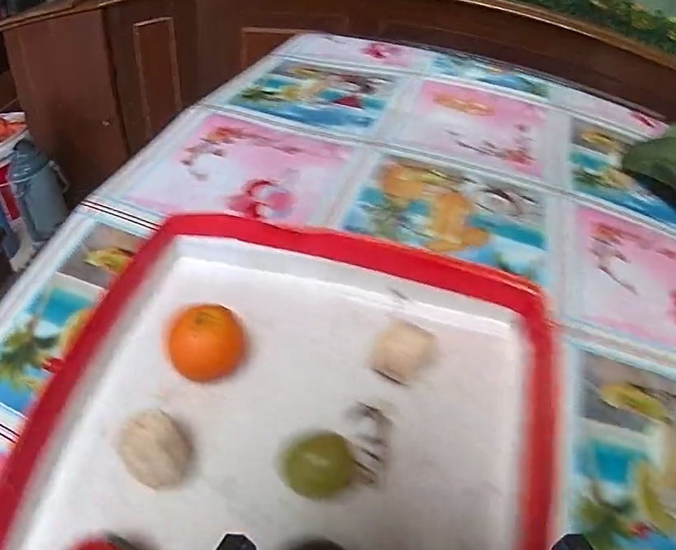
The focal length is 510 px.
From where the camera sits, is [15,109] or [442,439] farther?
[15,109]

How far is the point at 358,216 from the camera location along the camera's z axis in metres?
0.310

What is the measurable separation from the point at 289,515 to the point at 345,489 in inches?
0.93

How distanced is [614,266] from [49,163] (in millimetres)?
1500

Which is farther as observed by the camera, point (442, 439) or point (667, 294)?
point (667, 294)

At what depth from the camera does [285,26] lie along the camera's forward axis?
3.911ft

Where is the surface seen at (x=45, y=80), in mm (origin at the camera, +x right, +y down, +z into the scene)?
(-853, -625, 1246)

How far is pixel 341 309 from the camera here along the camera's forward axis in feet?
0.815

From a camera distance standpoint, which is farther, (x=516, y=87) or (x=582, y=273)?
(x=516, y=87)

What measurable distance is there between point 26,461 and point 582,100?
53.5cm

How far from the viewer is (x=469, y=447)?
0.195 meters

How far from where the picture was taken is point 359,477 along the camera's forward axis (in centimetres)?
18.3

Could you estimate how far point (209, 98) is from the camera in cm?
41.0

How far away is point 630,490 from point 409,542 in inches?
4.17

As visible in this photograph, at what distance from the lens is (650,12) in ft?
3.049

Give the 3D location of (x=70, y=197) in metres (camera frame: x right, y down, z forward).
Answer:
(-0.890, -0.309, 1.534)

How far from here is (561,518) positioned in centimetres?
17.3
